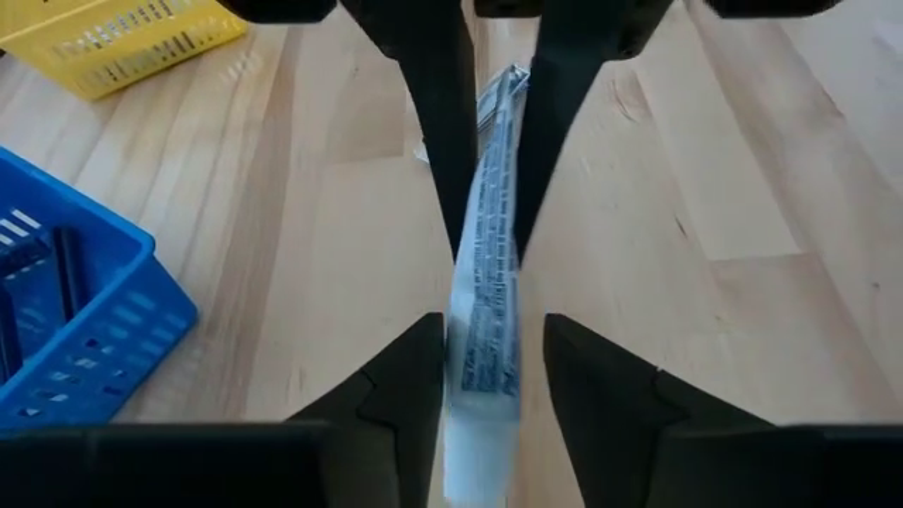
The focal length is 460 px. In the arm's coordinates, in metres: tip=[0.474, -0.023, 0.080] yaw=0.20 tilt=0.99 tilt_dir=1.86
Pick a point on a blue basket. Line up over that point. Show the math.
Blue basket: pixel (92, 354)
Going straight down, the gripper lands at: (497, 338)
Gap right in the image: about -0.152 m
Gap up in the image: about 0.021 m (as if seen from straight overhead; perspective puts the point's pixel below the landing spot)
Image right, in the arm's axes = (cos(yaw), sin(yaw)) = (cos(0.20), sin(0.20)) = (0.980, 0.199)
Image up, in the arm's axes = (-sin(yaw), cos(yaw)) = (-0.199, 0.980)
Move = gap right * image right + gap up * image up = -0.152 * (0.980, 0.199) + 0.021 * (-0.199, 0.980) = (-0.153, -0.010) m
Target = tip + move = (0.474, -0.023) + (-0.153, -0.010) = (0.321, -0.033) m
Length of the move = sqrt((-0.153)^2 + (-0.010)^2) = 0.153 m
Lined up before the move (within 0.02 m)? 0.153 >= 0.02, so no
